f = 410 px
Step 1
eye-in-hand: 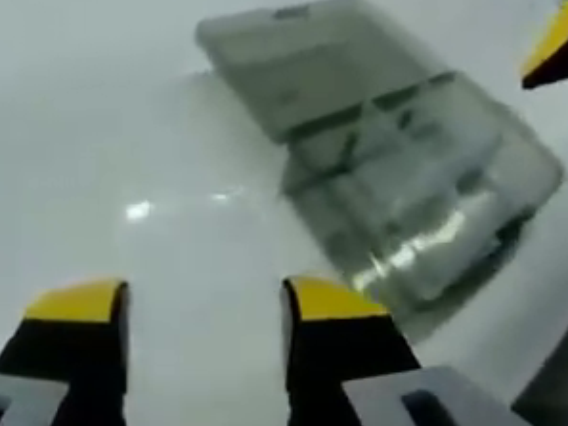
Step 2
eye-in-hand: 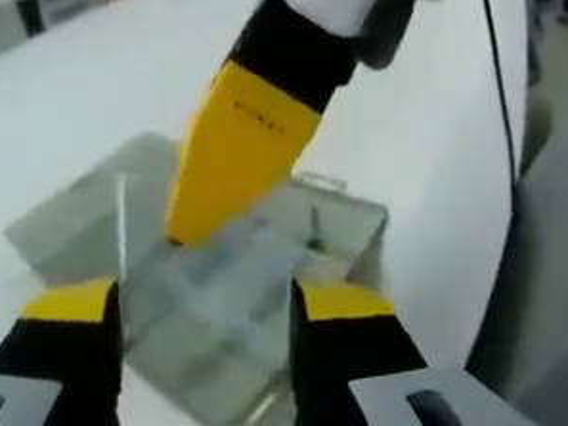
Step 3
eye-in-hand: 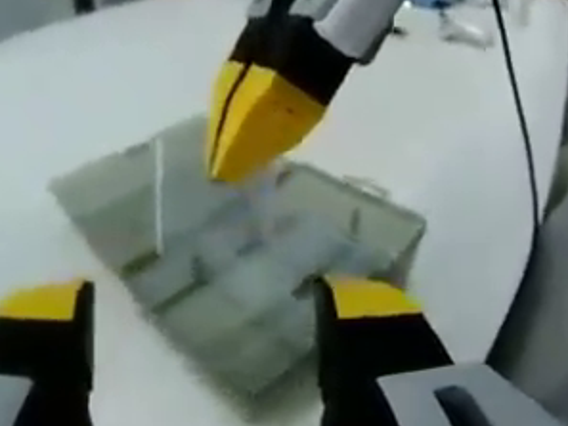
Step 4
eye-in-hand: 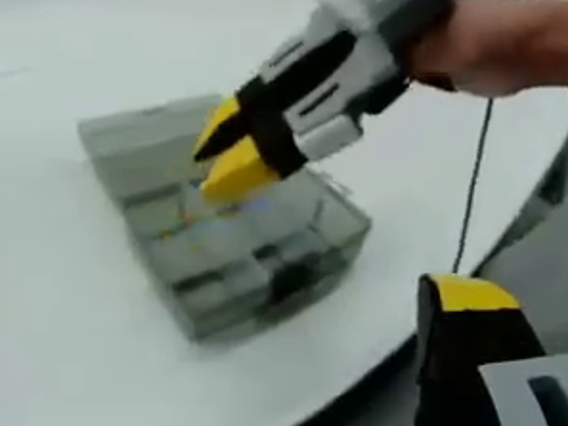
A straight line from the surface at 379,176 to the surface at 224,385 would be 11.4 inches long.
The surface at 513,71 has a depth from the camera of 7.5 inches.
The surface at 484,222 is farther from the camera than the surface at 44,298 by 6.2 inches.
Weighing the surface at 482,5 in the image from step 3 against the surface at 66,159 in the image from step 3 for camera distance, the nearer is the surface at 66,159 in the image from step 3.
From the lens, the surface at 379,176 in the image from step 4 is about 17.8 inches away.
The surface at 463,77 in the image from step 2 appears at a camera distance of 17.4 inches.
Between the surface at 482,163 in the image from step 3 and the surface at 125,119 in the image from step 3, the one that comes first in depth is the surface at 482,163 in the image from step 3.
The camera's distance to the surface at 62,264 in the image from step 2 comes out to 10.2 inches.
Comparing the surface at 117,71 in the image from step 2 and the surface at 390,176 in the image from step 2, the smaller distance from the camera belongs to the surface at 390,176 in the image from step 2.
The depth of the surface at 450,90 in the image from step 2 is 16.8 inches.
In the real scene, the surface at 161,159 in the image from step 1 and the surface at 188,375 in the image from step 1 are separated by 5.4 inches, point to point.
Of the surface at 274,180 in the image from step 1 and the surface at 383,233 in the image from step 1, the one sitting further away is the surface at 274,180 in the image from step 1.
